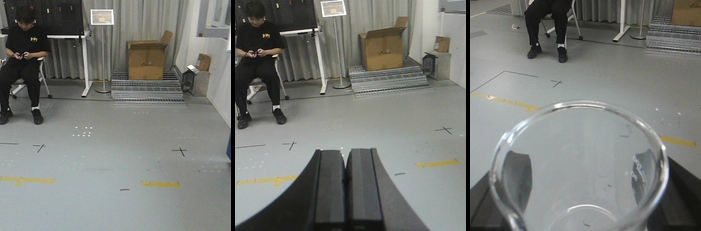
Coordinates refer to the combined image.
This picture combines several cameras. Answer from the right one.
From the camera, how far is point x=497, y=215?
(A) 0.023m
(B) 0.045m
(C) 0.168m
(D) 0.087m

D

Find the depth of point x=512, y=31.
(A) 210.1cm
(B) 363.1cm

B

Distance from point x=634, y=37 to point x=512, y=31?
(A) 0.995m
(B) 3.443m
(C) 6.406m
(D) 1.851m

D

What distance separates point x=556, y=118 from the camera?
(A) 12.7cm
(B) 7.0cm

A

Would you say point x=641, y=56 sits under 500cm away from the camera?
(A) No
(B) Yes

B

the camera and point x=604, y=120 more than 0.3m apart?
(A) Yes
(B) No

B

